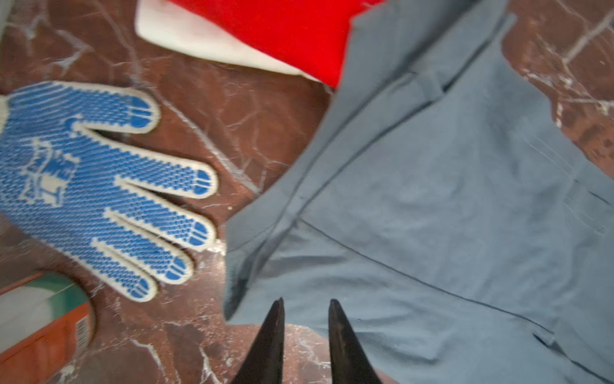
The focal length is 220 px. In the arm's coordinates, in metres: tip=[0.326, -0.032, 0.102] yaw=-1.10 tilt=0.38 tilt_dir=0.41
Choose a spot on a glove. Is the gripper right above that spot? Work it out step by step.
Glove: at (77, 181)
Spot straight below the gripper: (301, 248)
Gap right in the image ≈ -0.182 m
Gap up in the image ≈ 0.051 m
Image right, in the arm's axes = (cos(yaw), sin(yaw)) = (cos(-1.10), sin(-1.10)) = (0.454, -0.891)
Image up, in the arm's axes = (-sin(yaw), cos(yaw)) = (0.891, 0.454)
Move = gap right × image right + gap up × image up = -0.182 × (0.454, -0.891) + 0.051 × (0.891, 0.454) = (-0.037, 0.185) m
Target = tip + move = (0.326, -0.032) + (-0.037, 0.185) = (0.289, 0.153) m
Length of the move = √((-0.037)² + 0.185²) = 0.189 m
Lined up (within 0.02 m)? 0.189 ≥ 0.02, so no
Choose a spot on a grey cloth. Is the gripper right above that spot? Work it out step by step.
Grey cloth: at (436, 215)
Spot straight below the gripper: (301, 248)
Gap right in the image ≈ 0.117 m
Gap up in the image ≈ 0.022 m
Image right, in the arm's axes = (cos(yaw), sin(yaw)) = (cos(-1.10), sin(-1.10)) = (0.454, -0.891)
Image up, in the arm's axes = (-sin(yaw), cos(yaw)) = (0.891, 0.454)
Move = gap right × image right + gap up × image up = 0.117 × (0.454, -0.891) + 0.022 × (0.891, 0.454) = (0.073, -0.094) m
Target = tip + move = (0.326, -0.032) + (0.073, -0.094) = (0.399, -0.126) m
Length of the move = √(0.073² + (-0.094)²) = 0.119 m
Lined up (within 0.02 m)? 0.119 ≥ 0.02, so no
